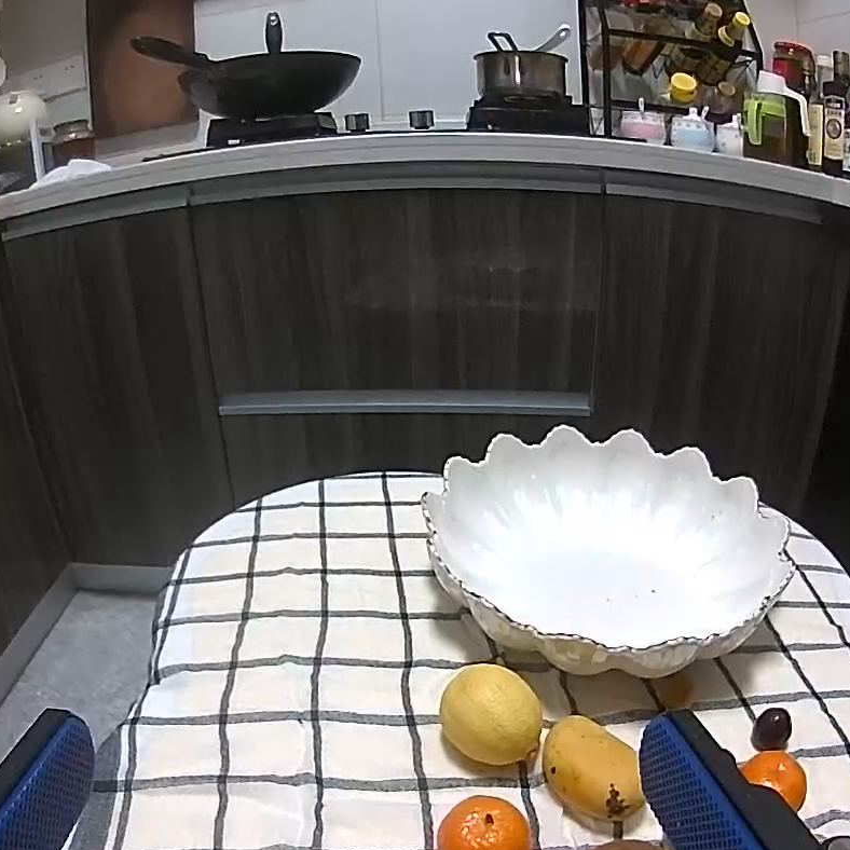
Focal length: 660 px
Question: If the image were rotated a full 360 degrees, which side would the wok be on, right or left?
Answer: left

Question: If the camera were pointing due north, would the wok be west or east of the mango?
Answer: west

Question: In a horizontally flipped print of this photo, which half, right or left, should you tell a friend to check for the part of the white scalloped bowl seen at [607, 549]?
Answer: left

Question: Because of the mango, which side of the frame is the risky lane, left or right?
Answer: right

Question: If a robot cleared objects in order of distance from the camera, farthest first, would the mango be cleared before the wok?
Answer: no

